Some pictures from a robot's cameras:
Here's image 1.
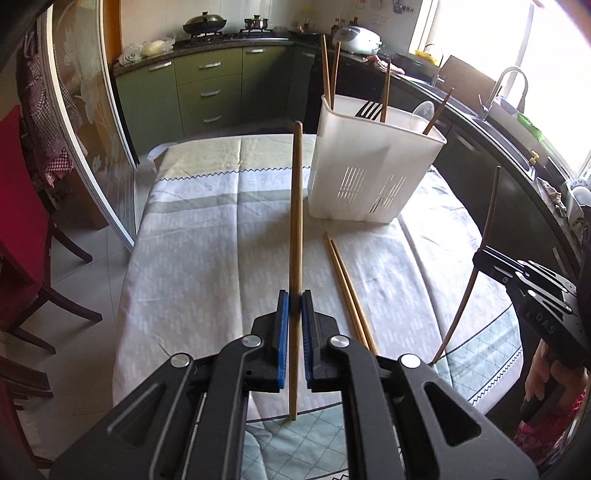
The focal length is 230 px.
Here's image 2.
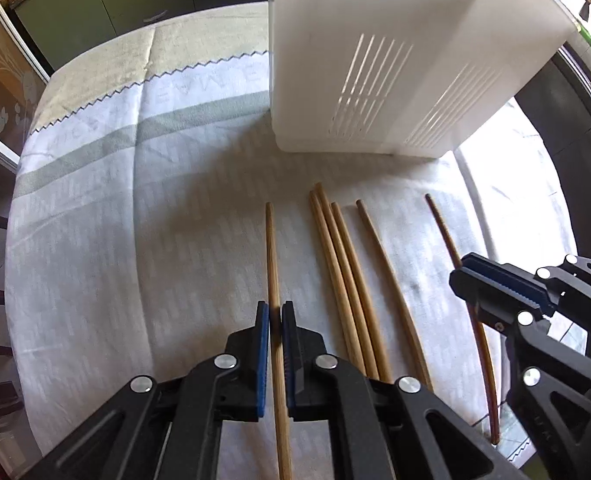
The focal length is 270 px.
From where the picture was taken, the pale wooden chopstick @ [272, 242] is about 14.8 cm away.
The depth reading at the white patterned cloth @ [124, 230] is 14.5 cm.
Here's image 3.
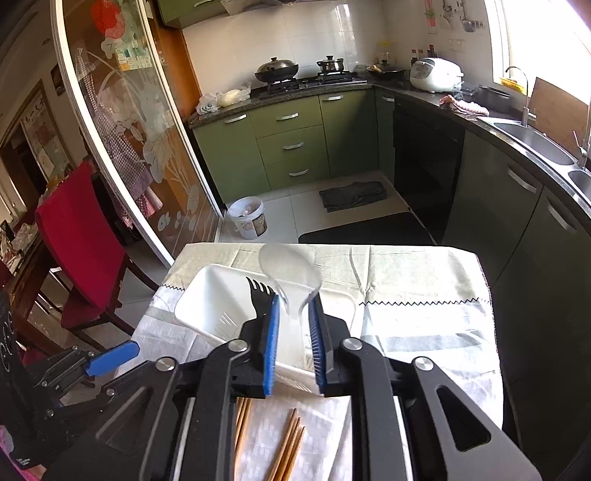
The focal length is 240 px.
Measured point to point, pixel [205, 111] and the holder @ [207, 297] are 169.9 cm apart.
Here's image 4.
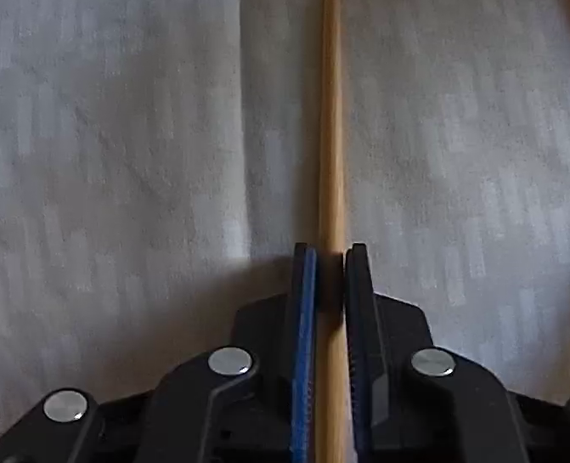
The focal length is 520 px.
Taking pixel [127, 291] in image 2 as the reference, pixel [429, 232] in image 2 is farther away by 3.0 cm.
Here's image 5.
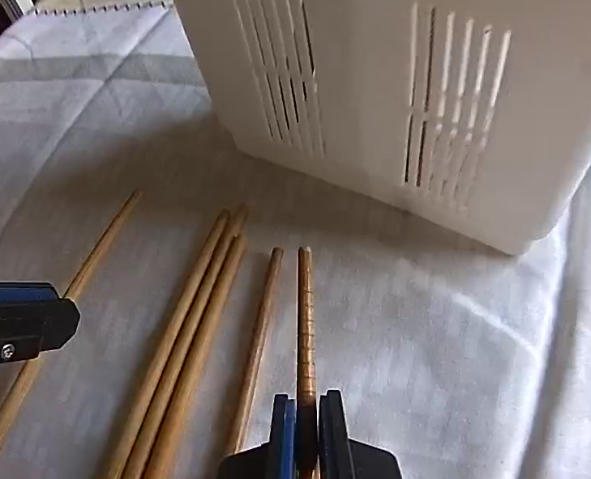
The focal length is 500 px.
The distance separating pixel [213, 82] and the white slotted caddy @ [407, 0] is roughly 9.2 cm.
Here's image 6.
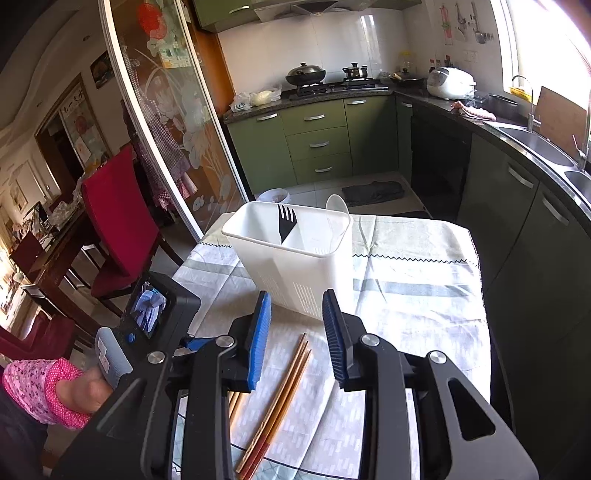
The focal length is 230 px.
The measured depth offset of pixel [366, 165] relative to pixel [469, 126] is 109.7 cm.
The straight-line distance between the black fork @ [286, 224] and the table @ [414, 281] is 22.2 cm.
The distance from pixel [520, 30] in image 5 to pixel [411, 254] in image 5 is 10.0 cm.
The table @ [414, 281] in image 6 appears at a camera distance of 32.5 cm.
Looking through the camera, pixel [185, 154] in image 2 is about 16.1 cm away.
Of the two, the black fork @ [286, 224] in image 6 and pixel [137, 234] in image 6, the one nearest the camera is the black fork @ [286, 224] in image 6.
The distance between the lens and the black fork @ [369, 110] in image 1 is 22.8 cm.
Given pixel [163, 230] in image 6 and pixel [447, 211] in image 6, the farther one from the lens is pixel [163, 230] in image 6.
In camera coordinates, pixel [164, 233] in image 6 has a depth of 206.3 cm.
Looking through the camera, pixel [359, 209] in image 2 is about 16.3 cm away.
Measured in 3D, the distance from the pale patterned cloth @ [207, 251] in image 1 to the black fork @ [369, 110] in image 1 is 26.4 cm.
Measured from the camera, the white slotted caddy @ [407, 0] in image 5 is 10.5 cm away.
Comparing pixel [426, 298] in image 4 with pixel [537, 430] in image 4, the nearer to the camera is pixel [537, 430] in image 4.
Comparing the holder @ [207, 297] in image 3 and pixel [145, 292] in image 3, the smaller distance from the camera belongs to the holder @ [207, 297] in image 3.
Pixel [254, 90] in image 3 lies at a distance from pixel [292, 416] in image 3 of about 203.8 cm.
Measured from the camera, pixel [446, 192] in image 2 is 17.6 cm away.
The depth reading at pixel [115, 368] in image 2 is 12.3 cm.
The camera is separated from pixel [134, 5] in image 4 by 13.5 cm.
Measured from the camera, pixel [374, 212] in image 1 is 30.5 cm away.
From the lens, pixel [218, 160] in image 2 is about 16.3 cm away.
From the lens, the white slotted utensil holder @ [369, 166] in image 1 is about 23.5 cm away.
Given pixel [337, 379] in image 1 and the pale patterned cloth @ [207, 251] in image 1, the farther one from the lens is the pale patterned cloth @ [207, 251] in image 1.
